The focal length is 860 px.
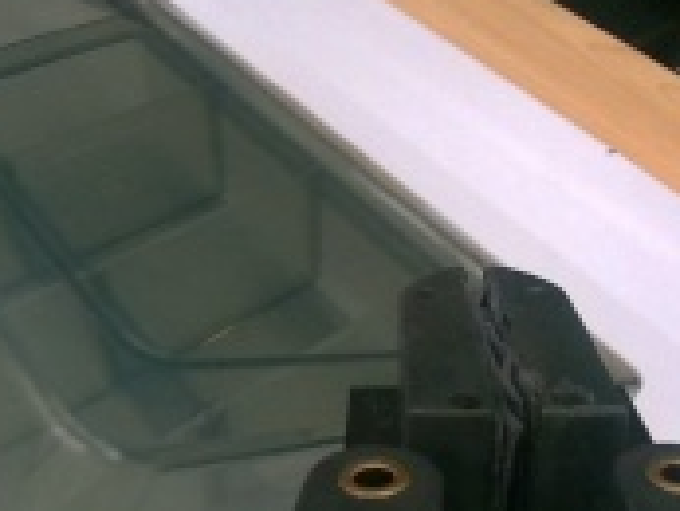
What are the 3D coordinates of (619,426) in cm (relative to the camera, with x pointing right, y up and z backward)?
(2.6, -1.6, -7.6)

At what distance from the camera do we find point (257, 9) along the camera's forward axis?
1.211 feet

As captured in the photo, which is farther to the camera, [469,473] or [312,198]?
[312,198]

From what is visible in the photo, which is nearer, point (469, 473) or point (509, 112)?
point (469, 473)

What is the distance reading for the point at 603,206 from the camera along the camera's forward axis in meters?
0.284

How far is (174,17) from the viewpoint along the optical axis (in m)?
0.269

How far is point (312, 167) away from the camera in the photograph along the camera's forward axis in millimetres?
224

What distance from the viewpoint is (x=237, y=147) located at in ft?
0.798

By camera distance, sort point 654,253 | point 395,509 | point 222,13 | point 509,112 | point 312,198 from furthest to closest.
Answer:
point 222,13 > point 509,112 > point 654,253 > point 312,198 > point 395,509

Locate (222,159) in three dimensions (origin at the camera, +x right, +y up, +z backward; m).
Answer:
(-0.033, 0.027, -0.246)

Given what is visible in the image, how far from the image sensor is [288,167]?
0.755ft

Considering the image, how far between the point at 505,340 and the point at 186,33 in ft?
0.654

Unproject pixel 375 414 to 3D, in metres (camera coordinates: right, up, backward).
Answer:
(0.004, -0.016, -0.085)

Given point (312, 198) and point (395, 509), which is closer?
point (395, 509)

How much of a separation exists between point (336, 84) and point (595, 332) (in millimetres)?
145

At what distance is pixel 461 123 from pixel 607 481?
253mm

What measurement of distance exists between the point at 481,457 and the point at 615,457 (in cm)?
1.2

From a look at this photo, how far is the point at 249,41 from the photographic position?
35.1 cm

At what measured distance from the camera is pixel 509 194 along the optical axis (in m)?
0.286

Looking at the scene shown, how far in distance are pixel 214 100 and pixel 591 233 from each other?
0.125 meters

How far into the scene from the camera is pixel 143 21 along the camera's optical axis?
10.60 inches

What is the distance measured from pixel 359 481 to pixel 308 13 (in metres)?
0.322

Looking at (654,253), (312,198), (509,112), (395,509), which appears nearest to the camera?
(395,509)
